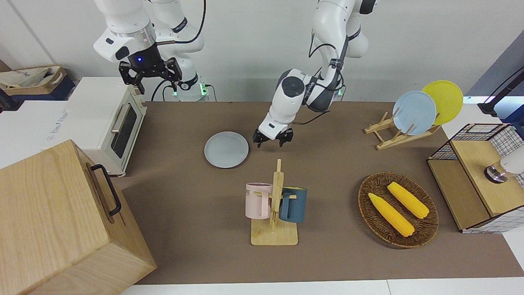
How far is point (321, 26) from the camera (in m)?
0.780
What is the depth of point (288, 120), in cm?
80.6
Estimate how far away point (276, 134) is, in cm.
81.5
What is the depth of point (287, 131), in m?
0.945
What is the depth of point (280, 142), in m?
1.021
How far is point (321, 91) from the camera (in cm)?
78.1
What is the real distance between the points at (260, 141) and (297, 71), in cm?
29.8
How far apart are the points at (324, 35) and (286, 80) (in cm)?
21.1
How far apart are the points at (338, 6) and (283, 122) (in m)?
0.386
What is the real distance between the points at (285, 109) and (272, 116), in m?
0.074
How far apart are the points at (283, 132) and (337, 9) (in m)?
0.413
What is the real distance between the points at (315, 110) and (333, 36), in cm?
23.1
